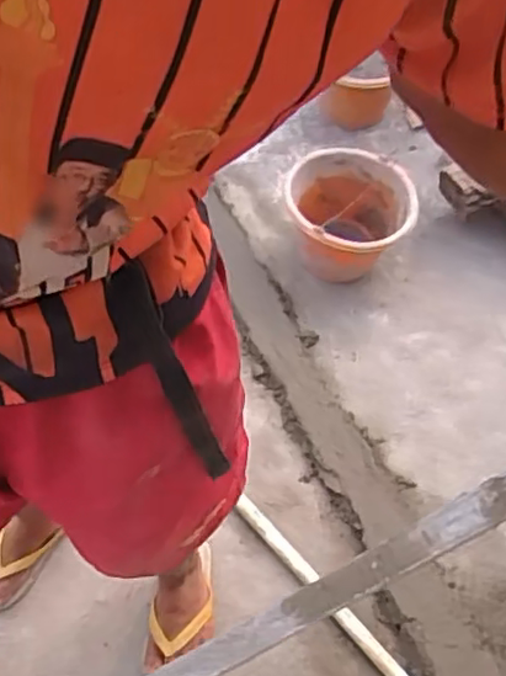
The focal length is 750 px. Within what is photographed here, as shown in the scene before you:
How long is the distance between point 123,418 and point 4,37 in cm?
35.5

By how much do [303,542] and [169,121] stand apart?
3.604 ft

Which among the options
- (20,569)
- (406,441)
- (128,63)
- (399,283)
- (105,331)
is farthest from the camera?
(399,283)

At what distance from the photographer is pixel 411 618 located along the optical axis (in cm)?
118.7

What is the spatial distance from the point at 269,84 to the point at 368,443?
113.6 cm

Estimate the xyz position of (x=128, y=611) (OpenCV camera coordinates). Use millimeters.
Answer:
(-203, 446, 1181)

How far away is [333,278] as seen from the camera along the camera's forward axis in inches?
63.29

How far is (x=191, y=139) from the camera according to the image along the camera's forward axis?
0.304 metres

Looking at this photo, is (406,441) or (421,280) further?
(421,280)

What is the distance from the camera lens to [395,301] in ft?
5.207

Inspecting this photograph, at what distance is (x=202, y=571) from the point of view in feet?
3.972

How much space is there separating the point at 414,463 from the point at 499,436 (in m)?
0.174

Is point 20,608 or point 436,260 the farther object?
point 436,260

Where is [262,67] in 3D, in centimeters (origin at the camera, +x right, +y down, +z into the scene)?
(0.3, -9.5, 27.4)

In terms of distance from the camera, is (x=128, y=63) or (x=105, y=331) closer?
(x=128, y=63)

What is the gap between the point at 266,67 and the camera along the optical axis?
27.4 centimetres

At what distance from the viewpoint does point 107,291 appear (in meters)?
0.488

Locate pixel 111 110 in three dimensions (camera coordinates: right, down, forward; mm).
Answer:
(-52, -82, 280)

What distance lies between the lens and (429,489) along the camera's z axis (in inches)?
52.88

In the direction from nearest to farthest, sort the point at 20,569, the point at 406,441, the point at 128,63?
the point at 128,63 < the point at 20,569 < the point at 406,441

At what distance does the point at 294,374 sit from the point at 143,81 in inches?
46.60

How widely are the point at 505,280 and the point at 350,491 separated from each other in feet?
2.035

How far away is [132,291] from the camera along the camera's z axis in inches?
19.56
